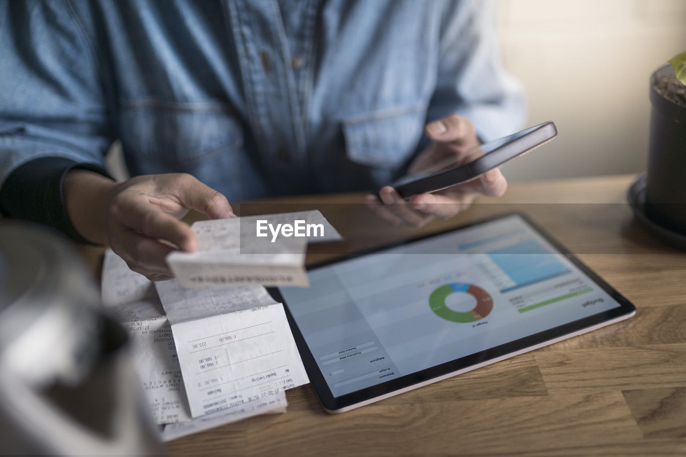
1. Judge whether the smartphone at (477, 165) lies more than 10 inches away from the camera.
yes
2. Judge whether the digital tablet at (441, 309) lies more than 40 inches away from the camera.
no
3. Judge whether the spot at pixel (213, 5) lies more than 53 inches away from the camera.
no
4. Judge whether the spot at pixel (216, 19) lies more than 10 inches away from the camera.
yes
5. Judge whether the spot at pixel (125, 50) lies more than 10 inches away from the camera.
yes
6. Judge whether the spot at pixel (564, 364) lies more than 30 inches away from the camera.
no
